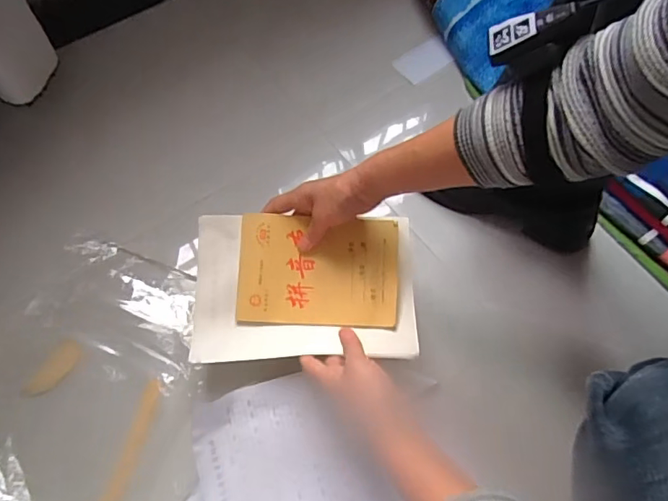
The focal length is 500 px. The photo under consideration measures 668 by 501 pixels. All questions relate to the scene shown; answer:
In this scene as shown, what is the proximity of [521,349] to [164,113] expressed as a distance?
0.632 m

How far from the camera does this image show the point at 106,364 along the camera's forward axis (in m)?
0.600

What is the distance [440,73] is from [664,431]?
687mm

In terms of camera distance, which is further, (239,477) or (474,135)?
(239,477)

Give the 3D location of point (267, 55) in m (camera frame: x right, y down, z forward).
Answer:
(-0.115, -0.333, 0.871)

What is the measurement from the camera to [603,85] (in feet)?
1.116

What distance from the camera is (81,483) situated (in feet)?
1.768

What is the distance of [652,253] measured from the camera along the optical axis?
68.7 cm

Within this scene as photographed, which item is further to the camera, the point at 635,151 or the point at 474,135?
the point at 474,135

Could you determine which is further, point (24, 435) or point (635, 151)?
point (24, 435)

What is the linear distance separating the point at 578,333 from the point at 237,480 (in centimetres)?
46.8

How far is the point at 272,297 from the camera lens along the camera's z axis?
0.579 meters

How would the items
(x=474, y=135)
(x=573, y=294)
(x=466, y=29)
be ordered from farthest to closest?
1. (x=466, y=29)
2. (x=573, y=294)
3. (x=474, y=135)

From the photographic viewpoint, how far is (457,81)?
2.732ft

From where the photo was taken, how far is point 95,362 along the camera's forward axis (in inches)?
23.61

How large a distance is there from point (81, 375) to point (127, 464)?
0.122 meters

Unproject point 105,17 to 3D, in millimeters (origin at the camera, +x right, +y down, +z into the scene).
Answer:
(-384, -389, 844)

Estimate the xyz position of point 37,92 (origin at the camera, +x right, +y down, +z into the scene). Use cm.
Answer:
(-41.5, -22.0, 69.6)

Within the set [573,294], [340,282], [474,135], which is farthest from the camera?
[573,294]

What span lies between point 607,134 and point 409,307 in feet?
0.907

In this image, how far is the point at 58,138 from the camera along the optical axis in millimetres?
725

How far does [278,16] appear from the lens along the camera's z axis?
90.7 cm

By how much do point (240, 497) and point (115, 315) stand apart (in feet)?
0.905
